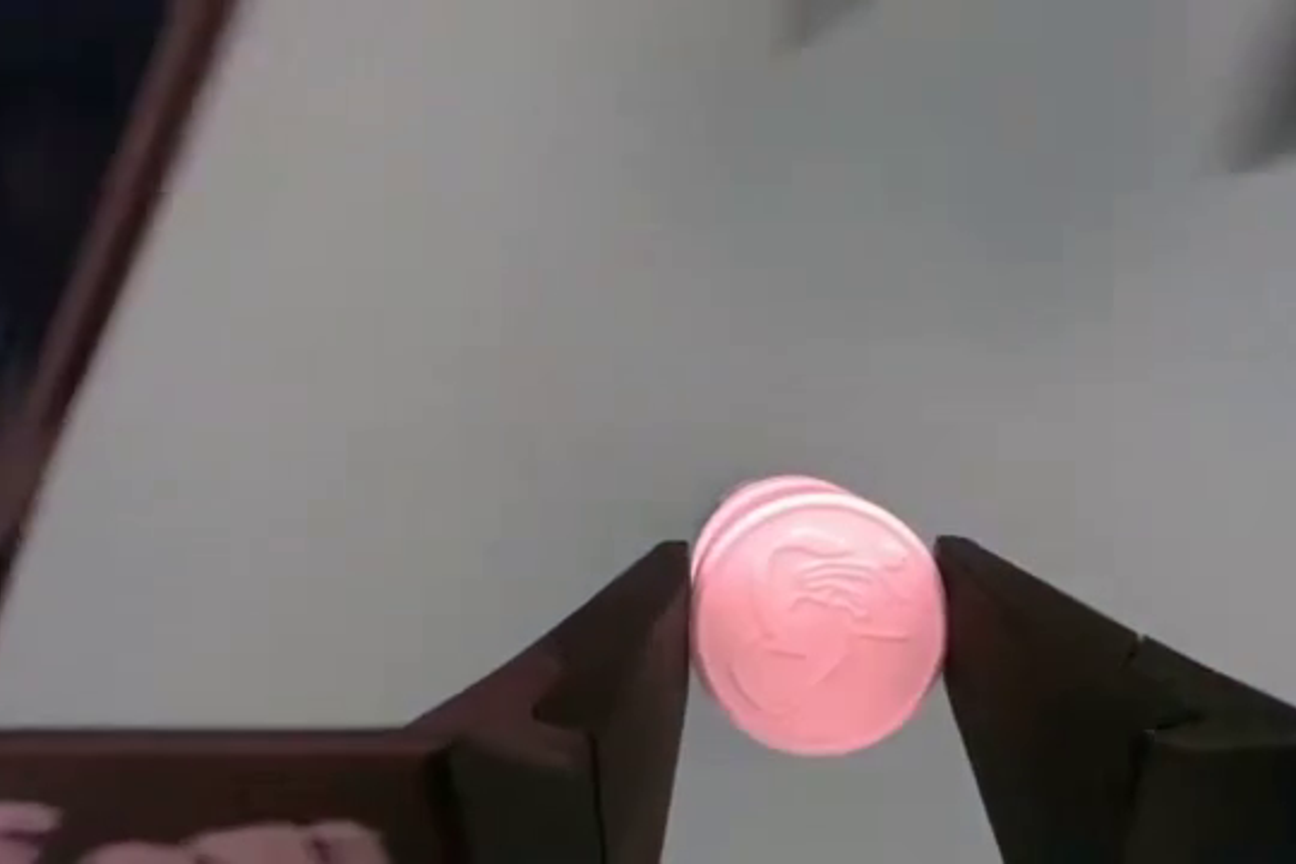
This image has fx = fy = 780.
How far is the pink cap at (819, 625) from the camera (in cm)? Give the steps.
Actual size ≈ 3.5 cm
Opposite edges: (819, 481), (819, 757)
Size in pixels = 757 - 481 = 276 px
Distance from the camera = focal length * actual size / size in pixels = 780 * 3.5 / 276 = 9.9 cm
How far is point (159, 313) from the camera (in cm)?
17.7
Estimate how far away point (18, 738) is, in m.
0.035
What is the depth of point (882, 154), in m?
0.183
